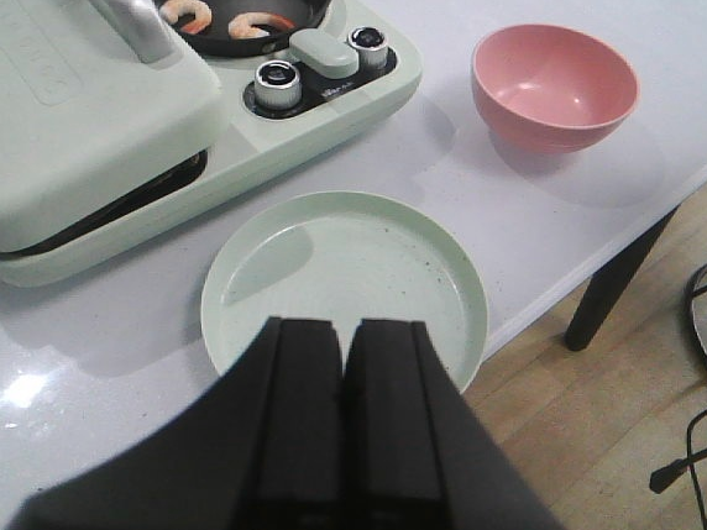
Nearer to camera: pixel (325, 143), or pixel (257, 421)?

pixel (257, 421)

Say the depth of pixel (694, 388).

approx. 50.6 inches

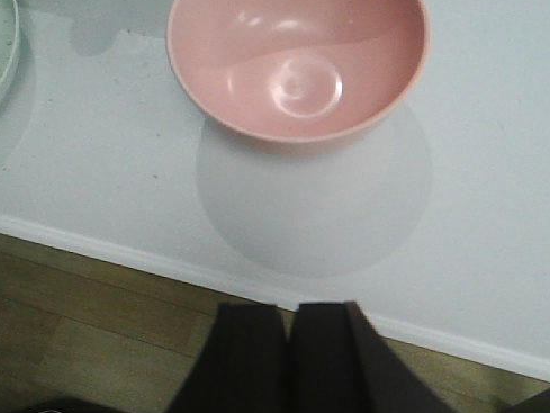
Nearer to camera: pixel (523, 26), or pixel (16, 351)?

pixel (523, 26)

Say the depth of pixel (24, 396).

approx. 40.7 inches

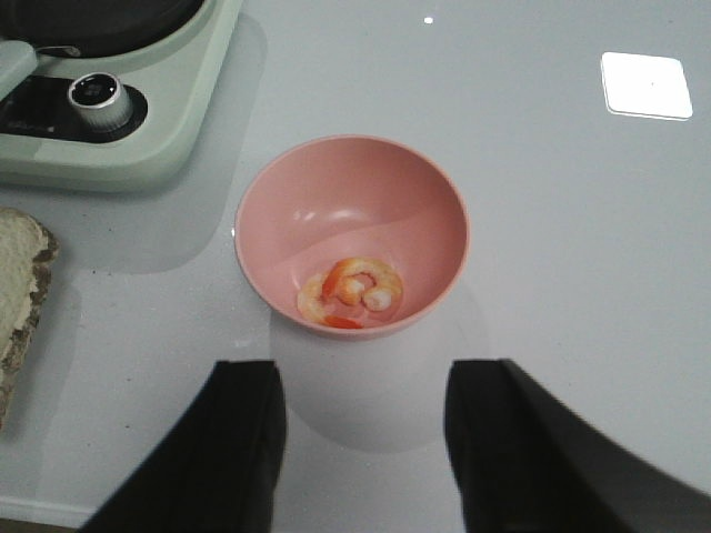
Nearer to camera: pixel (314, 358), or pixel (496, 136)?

pixel (314, 358)

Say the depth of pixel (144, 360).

approx. 13.0 inches

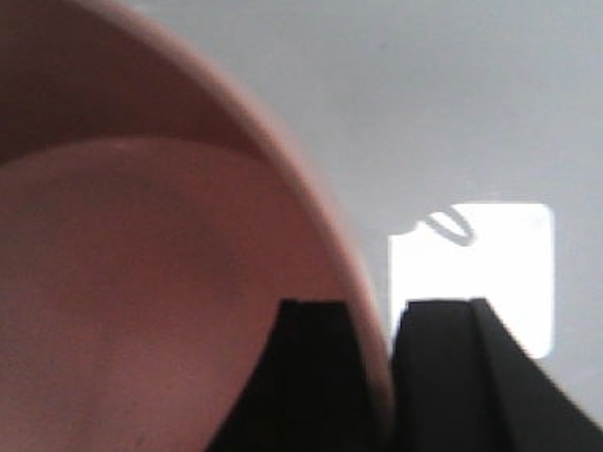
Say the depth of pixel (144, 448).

approx. 6.8 inches

